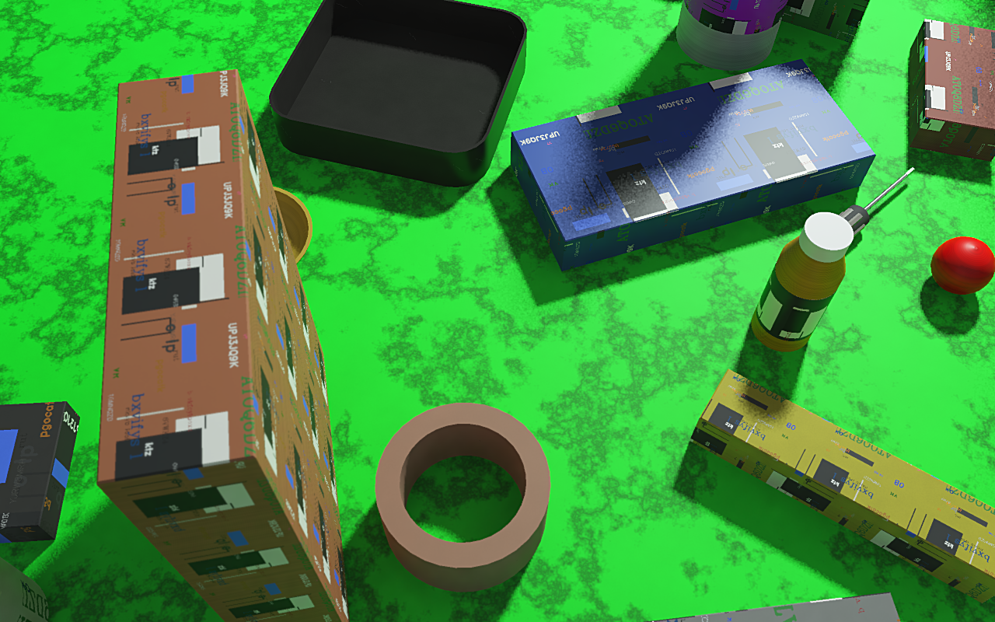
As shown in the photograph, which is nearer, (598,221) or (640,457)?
(640,457)

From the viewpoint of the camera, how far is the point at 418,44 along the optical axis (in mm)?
822

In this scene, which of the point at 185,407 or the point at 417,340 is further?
the point at 417,340

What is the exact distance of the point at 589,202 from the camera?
678mm

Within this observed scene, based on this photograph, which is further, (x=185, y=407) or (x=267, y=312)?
(x=267, y=312)

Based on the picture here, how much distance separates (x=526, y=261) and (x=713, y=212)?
0.484 ft

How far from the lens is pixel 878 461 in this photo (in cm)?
56.9

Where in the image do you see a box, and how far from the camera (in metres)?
[215,362], 0.340 metres

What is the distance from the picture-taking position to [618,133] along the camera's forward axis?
0.72m

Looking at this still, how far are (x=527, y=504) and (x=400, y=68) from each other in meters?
0.44

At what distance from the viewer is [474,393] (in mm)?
633

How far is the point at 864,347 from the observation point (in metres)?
0.66

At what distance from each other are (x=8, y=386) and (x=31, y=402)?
0.075 ft

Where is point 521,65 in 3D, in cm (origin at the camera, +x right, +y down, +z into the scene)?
(2.1, -21.2, 78.6)

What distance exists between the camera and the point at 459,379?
0.64m

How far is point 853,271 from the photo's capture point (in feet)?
2.27

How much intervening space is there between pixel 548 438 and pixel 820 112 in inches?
13.88

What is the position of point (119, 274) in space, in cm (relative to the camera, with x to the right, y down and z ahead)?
(-15.0, -1.4, 36.1)
